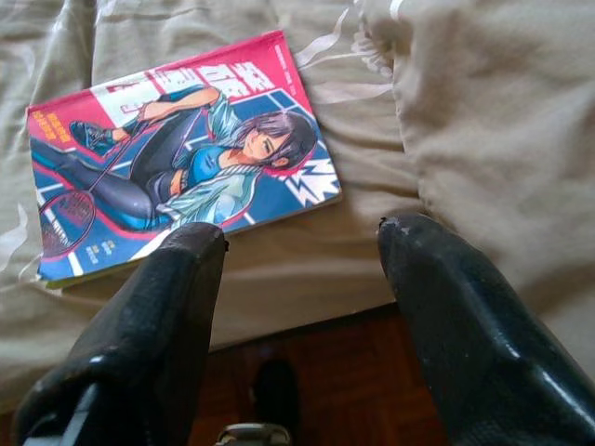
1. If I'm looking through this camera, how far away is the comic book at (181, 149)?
approximately 25.9 cm
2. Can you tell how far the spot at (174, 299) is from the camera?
approximately 6.2 cm
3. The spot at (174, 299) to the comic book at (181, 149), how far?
approximately 21.6 cm
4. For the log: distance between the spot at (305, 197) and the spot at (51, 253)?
approximately 17.5 cm
